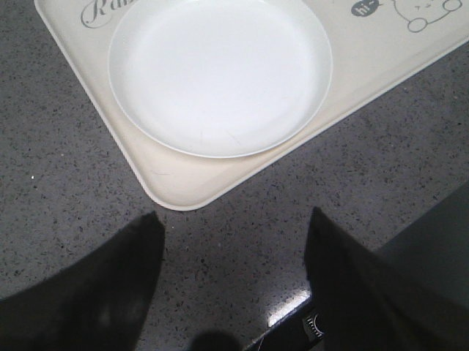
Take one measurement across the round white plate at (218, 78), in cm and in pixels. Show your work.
Real size ~ 18.0 cm
Opposite edges: (110, 78), (330, 78)
Size in the image = 330 - 110 = 220 px
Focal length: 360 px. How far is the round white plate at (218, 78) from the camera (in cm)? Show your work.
Distance from the camera = focal length * real size / size in the image = 360 * 18.0 / 220 = 29.5 cm
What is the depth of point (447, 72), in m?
0.322
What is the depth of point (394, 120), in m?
0.303
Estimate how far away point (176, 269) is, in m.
0.254
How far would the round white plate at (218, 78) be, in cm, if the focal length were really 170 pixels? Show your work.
Distance from the camera = focal length * real size / size in the image = 170 * 18.0 / 220 = 13.9 cm
